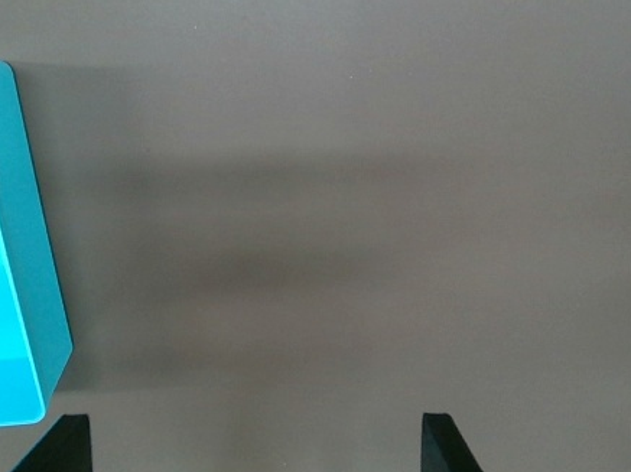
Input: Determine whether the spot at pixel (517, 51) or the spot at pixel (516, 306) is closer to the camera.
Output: The spot at pixel (517, 51), I think.
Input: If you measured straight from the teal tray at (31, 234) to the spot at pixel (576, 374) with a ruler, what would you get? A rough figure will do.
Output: Approximately 59 cm.
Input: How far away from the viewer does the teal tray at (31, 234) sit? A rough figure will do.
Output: About 50 cm from the camera.
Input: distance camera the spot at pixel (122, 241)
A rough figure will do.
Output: Close to 55 cm.
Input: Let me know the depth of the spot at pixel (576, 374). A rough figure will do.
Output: About 64 cm from the camera.
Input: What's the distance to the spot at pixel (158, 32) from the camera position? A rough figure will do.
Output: It's about 48 cm away.
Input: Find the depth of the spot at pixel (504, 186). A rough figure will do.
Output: Roughly 55 cm from the viewpoint.
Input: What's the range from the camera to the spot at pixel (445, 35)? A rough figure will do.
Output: 50 cm or so.
